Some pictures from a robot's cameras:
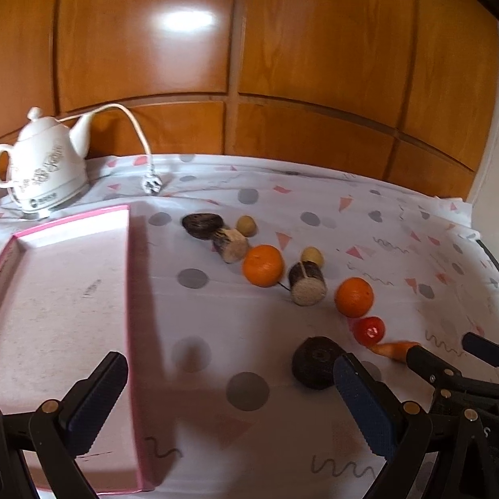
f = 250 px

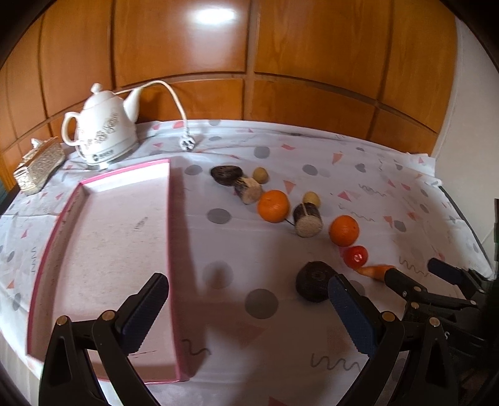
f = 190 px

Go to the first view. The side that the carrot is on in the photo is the right.
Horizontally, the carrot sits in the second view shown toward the right.
